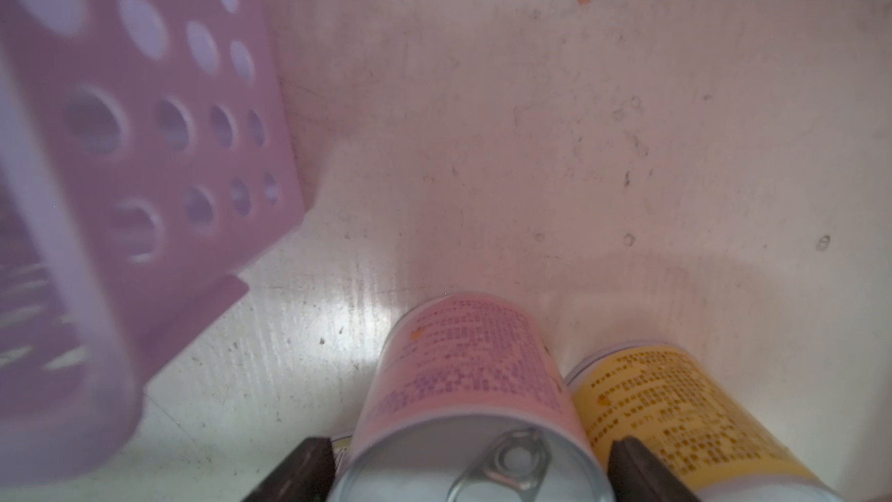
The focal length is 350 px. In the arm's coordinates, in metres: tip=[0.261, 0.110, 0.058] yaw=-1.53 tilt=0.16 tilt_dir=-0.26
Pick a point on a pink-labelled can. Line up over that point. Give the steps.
Pink-labelled can: pixel (471, 484)
Spot straight below the gripper: (481, 459)
Gap right in the picture ≈ -0.003 m
Gap up in the picture ≈ 0.003 m
Picture right, in the arm's axes = (cos(yaw), sin(yaw)) = (cos(-1.53), sin(-1.53)) = (0.041, -0.999)
Picture up, in the arm's axes = (-sin(yaw), cos(yaw)) = (0.999, 0.041)
Move = gap right × picture right + gap up × picture up = -0.003 × (0.041, -0.999) + 0.003 × (0.999, 0.041) = (0.003, 0.003) m
New position = tip + move = (0.261, 0.110) + (0.003, 0.003) = (0.264, 0.113) m
Length of the move = √(0.003² + 0.003²) = 0.004 m
Lined up before the move (within 0.02 m)? 0.004 < 0.02, so yes
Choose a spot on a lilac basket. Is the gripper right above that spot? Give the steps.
Lilac basket: pixel (169, 40)
Spot straight below the gripper: (481, 459)
Gap right in the picture ≈ -0.059 m
Gap up in the picture ≈ 0.094 m
Picture right, in the arm's axes = (cos(yaw), sin(yaw)) = (cos(-1.53), sin(-1.53)) = (0.041, -0.999)
Picture up, in the arm's axes = (-sin(yaw), cos(yaw)) = (0.999, 0.041)
Move = gap right × picture right + gap up × picture up = -0.059 × (0.041, -0.999) + 0.094 × (0.999, 0.041) = (0.091, 0.063) m
New position = tip + move = (0.261, 0.110) + (0.091, 0.063) = (0.352, 0.173) m
Length of the move = √(0.091² + 0.063²) = 0.111 m
Lined up (within 0.02 m)? 0.111 ≥ 0.02, so no
